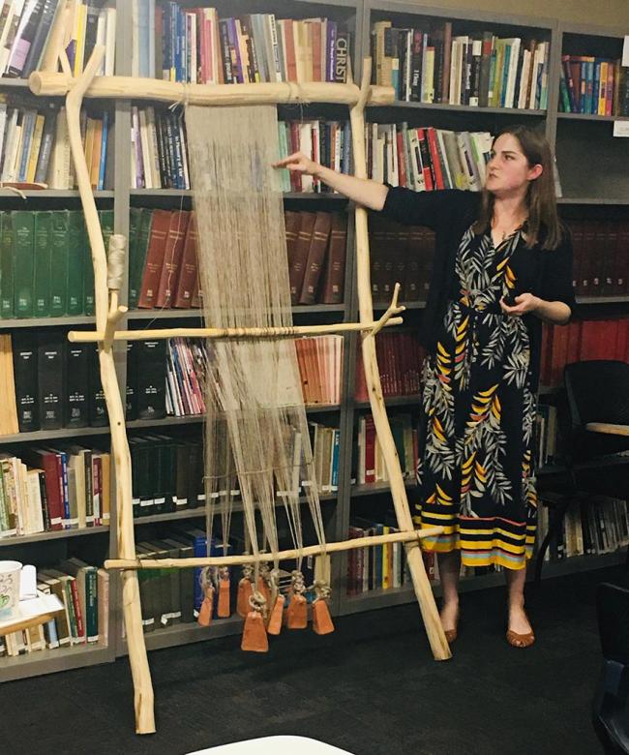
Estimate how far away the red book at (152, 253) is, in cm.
349.0
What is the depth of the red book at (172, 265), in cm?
351.0
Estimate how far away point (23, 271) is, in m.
3.31
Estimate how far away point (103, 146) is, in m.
3.40
